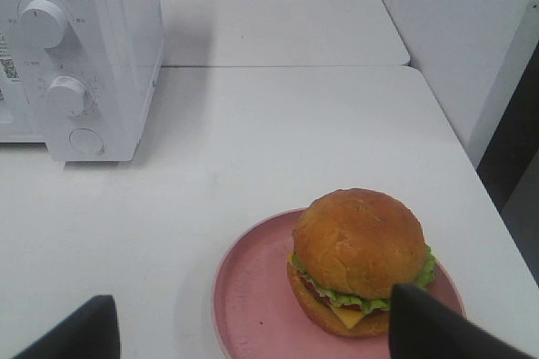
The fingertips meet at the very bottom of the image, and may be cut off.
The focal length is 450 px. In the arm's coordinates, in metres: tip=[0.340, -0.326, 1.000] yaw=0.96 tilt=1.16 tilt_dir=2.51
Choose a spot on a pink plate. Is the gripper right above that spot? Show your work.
Pink plate: at (257, 337)
Spot straight below the gripper: below the picture
Error right in the picture ≈ 0.022 m
Error up in the picture ≈ 0.138 m
Picture right, in the arm's axes = (cos(yaw), sin(yaw)) = (cos(0.96), sin(0.96)) = (0.574, 0.819)
Picture up, in the arm's axes = (-sin(yaw), cos(yaw)) = (-0.819, 0.574)
Move = error right × picture right + error up × picture up = 0.022 × (0.574, 0.819) + 0.138 × (-0.819, 0.574) = (-0.100, 0.097) m
Goal = tip + move = (0.340, -0.326) + (-0.100, 0.097) = (0.240, -0.229) m
Distance to move = √((-0.100)² + 0.097²) = 0.139 m
Lined up (within 0.02 m)? 0.139 ≥ 0.02, so no
